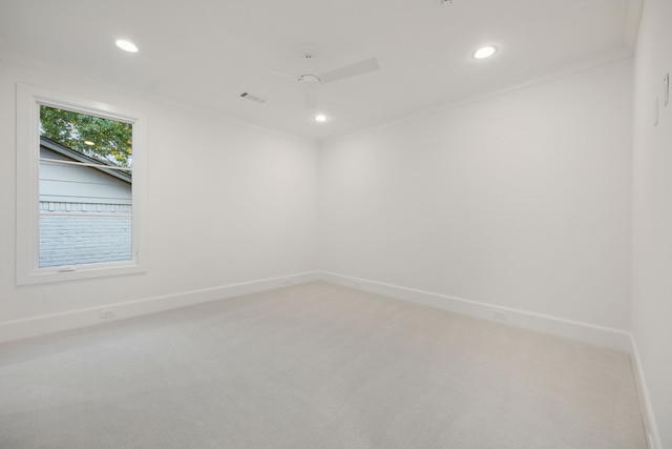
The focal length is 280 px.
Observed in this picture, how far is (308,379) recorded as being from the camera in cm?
213

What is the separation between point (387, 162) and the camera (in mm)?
4457

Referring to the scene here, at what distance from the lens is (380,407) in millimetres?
1804

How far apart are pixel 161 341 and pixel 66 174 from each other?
219 cm

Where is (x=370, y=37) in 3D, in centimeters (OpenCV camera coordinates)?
(29, -160, 239)

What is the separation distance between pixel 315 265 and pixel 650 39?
491cm

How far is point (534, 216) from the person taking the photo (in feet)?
9.95

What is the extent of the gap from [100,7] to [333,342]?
3.36 meters

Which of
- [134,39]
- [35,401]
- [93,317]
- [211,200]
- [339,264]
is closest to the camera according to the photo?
[35,401]

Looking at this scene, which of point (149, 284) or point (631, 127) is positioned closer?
point (631, 127)

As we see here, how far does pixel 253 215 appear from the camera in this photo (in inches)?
182

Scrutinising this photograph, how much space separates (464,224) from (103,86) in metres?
4.66

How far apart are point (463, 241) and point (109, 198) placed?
4.47 meters

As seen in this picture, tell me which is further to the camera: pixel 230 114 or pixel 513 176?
pixel 230 114

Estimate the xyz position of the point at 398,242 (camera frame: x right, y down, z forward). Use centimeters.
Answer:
(97, 28, 432)

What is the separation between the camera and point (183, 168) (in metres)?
3.86

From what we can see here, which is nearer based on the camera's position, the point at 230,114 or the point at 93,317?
the point at 93,317

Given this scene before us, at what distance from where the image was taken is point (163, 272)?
369 centimetres

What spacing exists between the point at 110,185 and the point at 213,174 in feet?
4.02

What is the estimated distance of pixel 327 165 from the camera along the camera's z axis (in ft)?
17.8

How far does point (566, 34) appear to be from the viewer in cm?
233

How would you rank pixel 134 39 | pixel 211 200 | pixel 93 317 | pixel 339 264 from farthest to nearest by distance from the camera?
pixel 339 264 → pixel 211 200 → pixel 93 317 → pixel 134 39

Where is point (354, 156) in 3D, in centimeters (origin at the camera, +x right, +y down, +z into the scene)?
(33, -122, 495)
